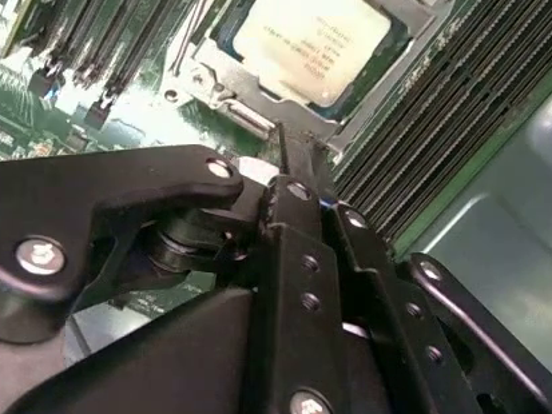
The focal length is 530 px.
[request] Can you tell how far the cpu @ column 309, row 36 is from the camera? Report lengths in meters. No need to be exact. Digits only.
[reply] 0.18
[request] Distance, the cpu @ column 309, row 36 to the point at column 280, row 355? Report lengths in meters. No need to be exact. Digits only.
[reply] 0.14
[request] between the point at column 26, row 138 and the point at column 280, row 355 which is further from camera
[reply] point at column 26, row 138
[request] the depth at the point at column 246, row 373? Report lengths in meters. No need to be exact. Digits only.
[reply] 0.07
[request] Please tell me the depth of the point at column 51, row 338 as seen from the camera. Report lengths in meters. No need to be exact. Digits only.
[reply] 0.07
[request] Is the point at column 293, row 140 more than 0.09 m from where the picture was taken? Yes or no?
[reply] yes
[request] What's the z-distance of the point at column 130, row 38 from the camera? Report lengths in meters. No need to be exact. Digits only.
[reply] 0.18
